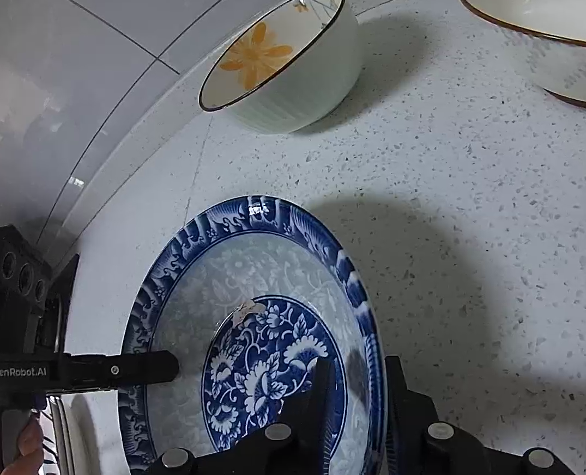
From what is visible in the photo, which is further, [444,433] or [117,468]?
[117,468]

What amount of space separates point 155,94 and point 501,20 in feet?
1.221

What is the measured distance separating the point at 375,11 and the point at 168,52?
0.704 ft

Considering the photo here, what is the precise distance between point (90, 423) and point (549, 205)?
43.0cm

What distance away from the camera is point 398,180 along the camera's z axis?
0.149 m

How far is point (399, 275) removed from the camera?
13.0 centimetres

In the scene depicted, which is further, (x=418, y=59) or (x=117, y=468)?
(x=117, y=468)

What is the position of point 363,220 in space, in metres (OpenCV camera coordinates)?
(0.032, -0.008, 0.152)

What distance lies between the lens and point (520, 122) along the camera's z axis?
0.393 ft

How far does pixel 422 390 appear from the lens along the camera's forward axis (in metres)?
0.107

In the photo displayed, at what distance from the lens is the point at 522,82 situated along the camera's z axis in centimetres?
12.6

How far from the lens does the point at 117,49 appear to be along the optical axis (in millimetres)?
293

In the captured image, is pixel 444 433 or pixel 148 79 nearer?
pixel 444 433

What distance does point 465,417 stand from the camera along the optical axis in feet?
0.305

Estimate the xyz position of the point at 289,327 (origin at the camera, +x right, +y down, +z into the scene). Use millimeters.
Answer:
(-2, 39, 141)

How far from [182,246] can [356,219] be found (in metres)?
0.091

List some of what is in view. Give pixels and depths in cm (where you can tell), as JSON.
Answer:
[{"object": "blue-and-white floral plate", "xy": [261, 307], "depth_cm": 15.5}, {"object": "speckled white countertop", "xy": [539, 253], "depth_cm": 9.7}, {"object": "grey tiled wall", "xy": [49, 24]}]

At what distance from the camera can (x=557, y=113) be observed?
10.9 cm
